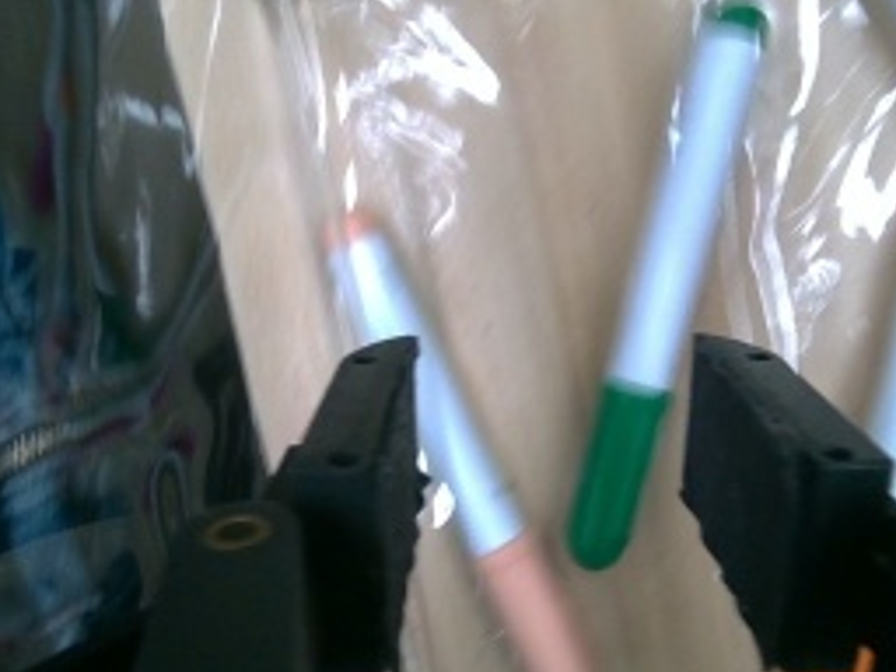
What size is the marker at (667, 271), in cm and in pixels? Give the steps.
Actual span ≈ 14.1 cm
Endpoints: (588, 564), (742, 0)
Apparent span = √((742 - 588)² + (564 - 0)²) = 585 px
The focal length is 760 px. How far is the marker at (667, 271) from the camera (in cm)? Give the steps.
Distance = focal length × actual span / apparent span = 760 × 14.1 / 585 = 18.3 cm
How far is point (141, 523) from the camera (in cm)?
23.4
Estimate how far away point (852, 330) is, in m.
0.186
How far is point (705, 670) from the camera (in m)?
0.197
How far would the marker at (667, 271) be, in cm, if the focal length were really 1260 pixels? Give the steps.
Distance = focal length × actual span / apparent span = 1260 × 14.1 / 585 = 30.4 cm
